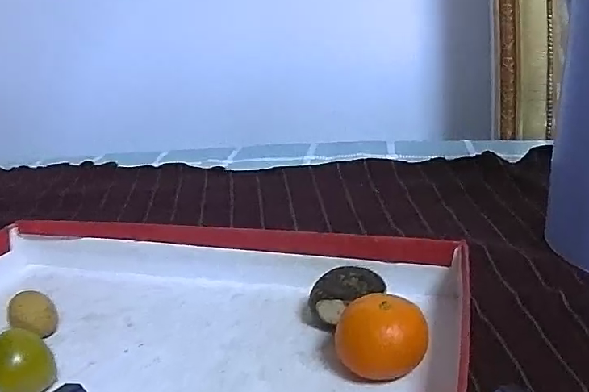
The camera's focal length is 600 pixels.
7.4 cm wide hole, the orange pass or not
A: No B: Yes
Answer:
B
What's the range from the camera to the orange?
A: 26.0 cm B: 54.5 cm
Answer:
A
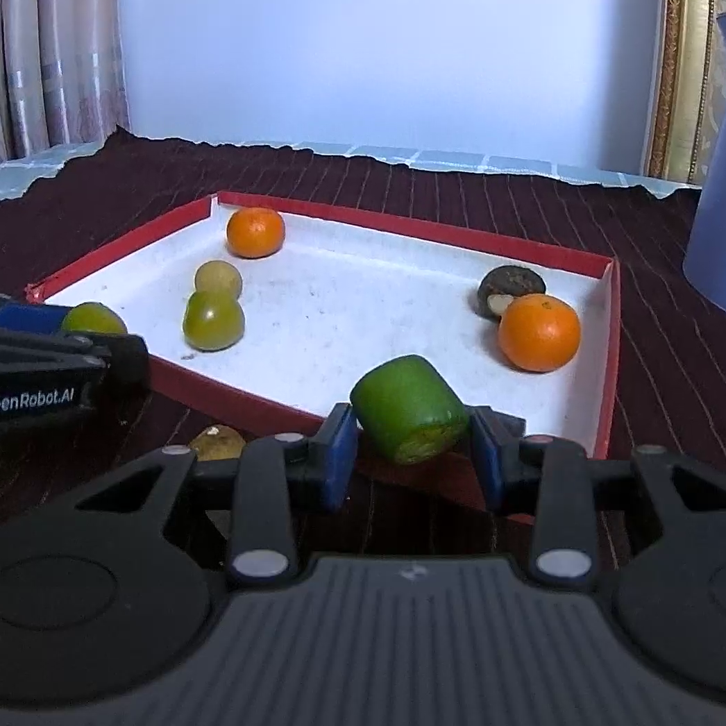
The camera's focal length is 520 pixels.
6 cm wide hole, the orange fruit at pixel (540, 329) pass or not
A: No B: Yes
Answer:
B
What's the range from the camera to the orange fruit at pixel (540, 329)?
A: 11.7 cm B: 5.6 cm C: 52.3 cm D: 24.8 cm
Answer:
D
